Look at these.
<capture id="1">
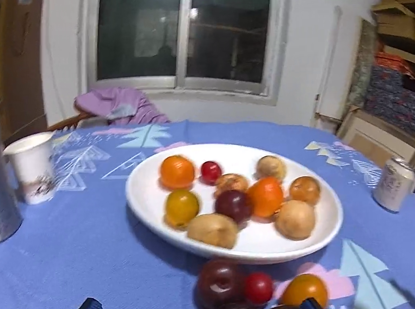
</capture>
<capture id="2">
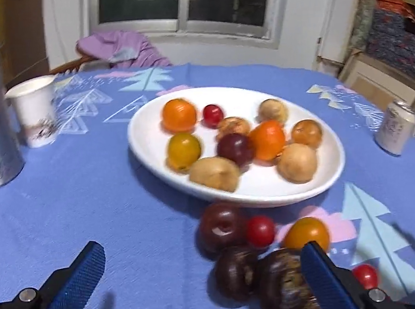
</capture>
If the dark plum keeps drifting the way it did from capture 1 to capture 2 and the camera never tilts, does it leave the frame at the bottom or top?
Top.
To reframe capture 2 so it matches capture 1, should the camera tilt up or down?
Up.
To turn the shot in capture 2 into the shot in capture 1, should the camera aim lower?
No.
